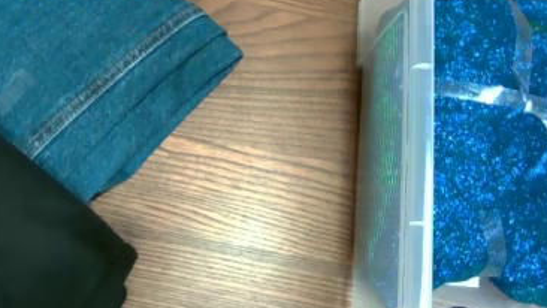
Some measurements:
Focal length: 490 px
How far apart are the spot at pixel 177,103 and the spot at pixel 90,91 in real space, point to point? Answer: 6.2 cm
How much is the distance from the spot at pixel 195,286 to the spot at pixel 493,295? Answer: That's roughly 21.6 cm.
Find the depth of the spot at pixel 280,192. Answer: It's roughly 36.4 cm from the lens.
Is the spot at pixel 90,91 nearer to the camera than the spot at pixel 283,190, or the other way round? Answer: The spot at pixel 90,91 sits closer.
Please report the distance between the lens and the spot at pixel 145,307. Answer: 32.5 cm or so.
